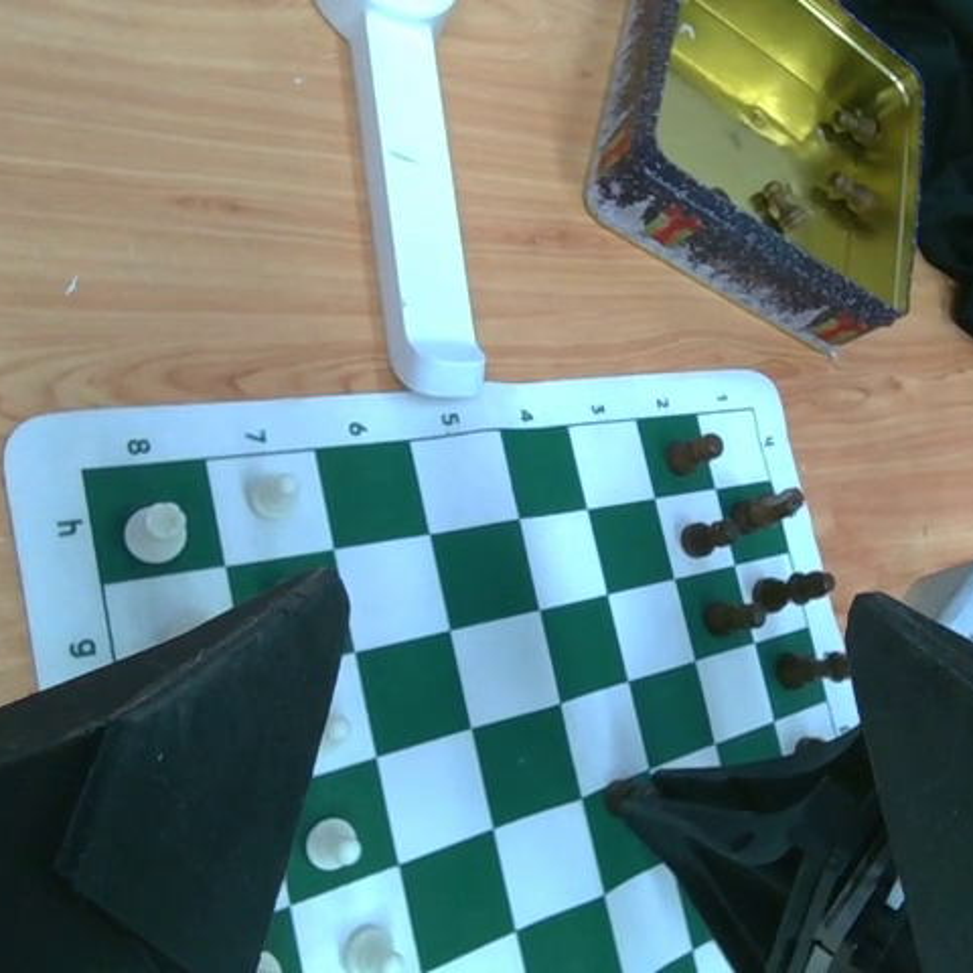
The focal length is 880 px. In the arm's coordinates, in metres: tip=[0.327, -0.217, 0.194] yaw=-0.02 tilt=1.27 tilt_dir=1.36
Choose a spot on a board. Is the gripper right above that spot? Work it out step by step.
Board: pixel (495, 507)
Going straight down, the gripper lands at: (311, 699)
Offset right in the picture ≈ 0.061 m
Offset up in the picture ≈ 0.079 m
Picture right, in the arm's axes = (cos(yaw), sin(yaw)) = (cos(-0.02), sin(-0.02)) = (1.000, -0.020)
Picture up, in the arm's axes = (-sin(yaw), cos(yaw)) = (0.020, 1.000)
Move = offset right × picture right + offset up × picture up = 0.061 × (1.000, -0.020) + 0.079 × (0.020, 1.000) = (0.063, 0.078) m
New position = tip + move = (0.327, -0.217) + (0.063, 0.078) = (0.390, -0.139) m
Length of the move = √(0.063² + 0.078²) = 0.100 m
Lined up (within 0.02 m)? 0.100 ≥ 0.02, so no
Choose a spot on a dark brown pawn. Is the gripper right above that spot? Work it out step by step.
Dark brown pawn: pixel (698, 451)
Going straight down, the gripper lands at: (311, 699)
Offset right in the picture ≈ 0.149 m
Offset up in the picture ≈ 0.117 m
Picture right, in the arm's axes = (cos(yaw), sin(yaw)) = (cos(-0.02), sin(-0.02)) = (1.000, -0.020)
Picture up, in the arm's axes = (-sin(yaw), cos(yaw)) = (0.020, 1.000)
Move = offset right × picture right + offset up × picture up = 0.149 × (1.000, -0.020) + 0.117 × (0.020, 1.000) = (0.151, 0.114) m
New position = tip + move = (0.327, -0.217) + (0.151, 0.114) = (0.478, -0.103) m
Length of the move = √(0.151² + 0.114²) = 0.189 m
Lined up (within 0.02 m)? 0.189 ≥ 0.02, so no
